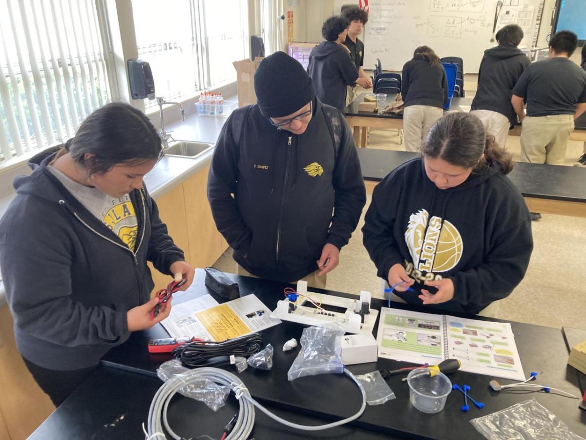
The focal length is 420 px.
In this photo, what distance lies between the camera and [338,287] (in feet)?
9.20

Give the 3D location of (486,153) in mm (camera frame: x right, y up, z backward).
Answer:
(583, 199, -1272)

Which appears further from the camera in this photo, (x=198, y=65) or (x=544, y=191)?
(x=198, y=65)

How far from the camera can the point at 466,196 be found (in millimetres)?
1283

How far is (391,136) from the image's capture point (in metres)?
6.12

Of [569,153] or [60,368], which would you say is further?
[569,153]

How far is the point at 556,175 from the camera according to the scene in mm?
2502

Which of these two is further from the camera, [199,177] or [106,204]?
[199,177]

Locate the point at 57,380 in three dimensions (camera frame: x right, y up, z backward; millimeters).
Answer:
(-631, -428, -1133)

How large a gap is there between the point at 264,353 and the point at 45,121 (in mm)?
1853

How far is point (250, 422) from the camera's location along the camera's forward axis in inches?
35.4

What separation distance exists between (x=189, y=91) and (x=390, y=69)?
14.3 feet

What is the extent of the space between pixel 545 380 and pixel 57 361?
123 cm

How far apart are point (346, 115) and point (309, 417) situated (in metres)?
3.46

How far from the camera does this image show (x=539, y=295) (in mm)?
2740

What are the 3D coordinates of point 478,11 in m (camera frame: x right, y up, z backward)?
(2.81, 3.15, -6.41)

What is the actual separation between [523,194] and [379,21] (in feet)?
18.4

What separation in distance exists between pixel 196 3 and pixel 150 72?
1494mm

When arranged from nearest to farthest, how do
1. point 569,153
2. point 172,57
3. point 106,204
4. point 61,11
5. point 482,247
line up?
point 106,204
point 482,247
point 61,11
point 172,57
point 569,153

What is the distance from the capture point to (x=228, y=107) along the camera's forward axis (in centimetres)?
392

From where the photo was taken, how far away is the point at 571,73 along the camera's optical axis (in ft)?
11.2

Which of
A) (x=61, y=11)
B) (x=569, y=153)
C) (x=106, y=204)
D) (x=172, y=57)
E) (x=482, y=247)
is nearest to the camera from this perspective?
(x=106, y=204)

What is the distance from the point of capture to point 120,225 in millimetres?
1129
